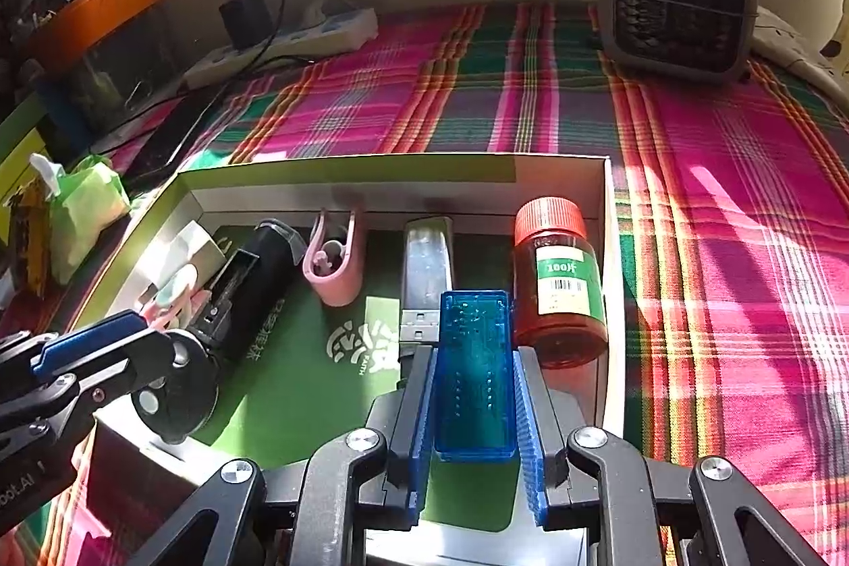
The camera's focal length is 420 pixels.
Prompt: Would the red-capped bottle make it through a 5cm-wide passage? True or false?
Response: True

